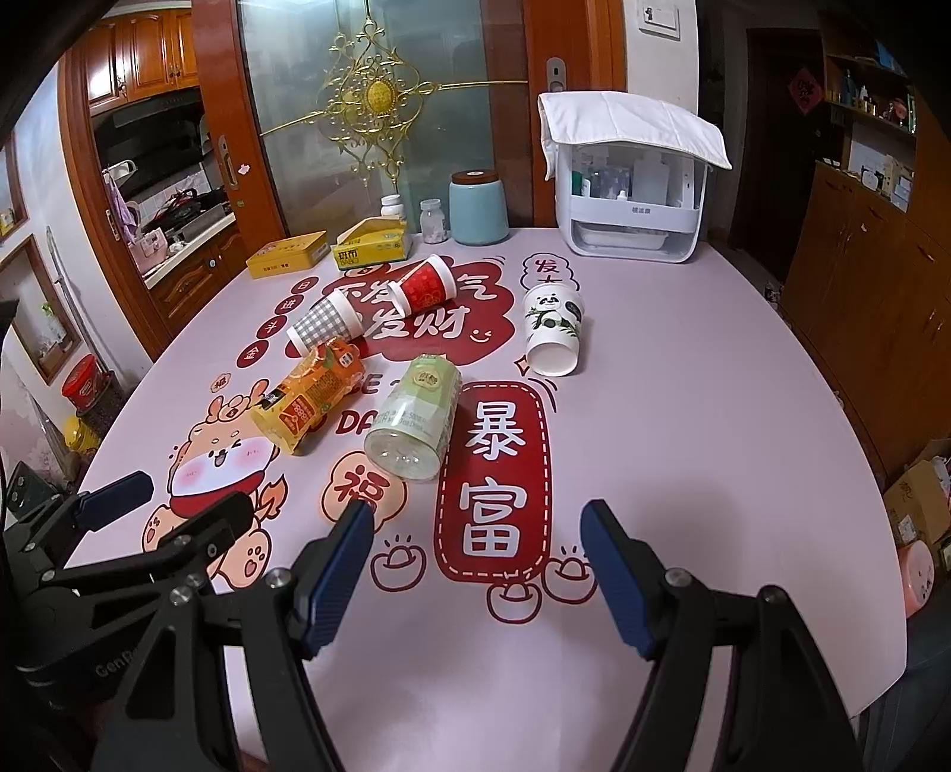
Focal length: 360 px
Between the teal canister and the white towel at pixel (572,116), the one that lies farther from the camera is the teal canister.
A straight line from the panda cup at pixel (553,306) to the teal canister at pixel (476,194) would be 33.9 centimetres long.
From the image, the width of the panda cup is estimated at 5.8 centimetres.
